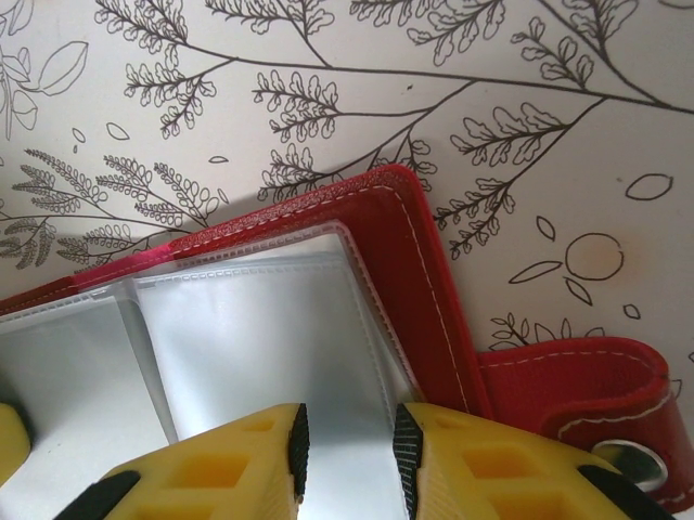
How far back from the lens is the card holder at (422, 271)? Write numbers in words.
three inches
depth from camera for the surface at (431, 105)
Write numbers in words.
three inches
Could you figure out which of the surface at (152, 300) and the surface at (92, 441) is farther away?
the surface at (92, 441)
How far is the surface at (461, 450) from where the picture was taken? Write numbers in words.
three inches
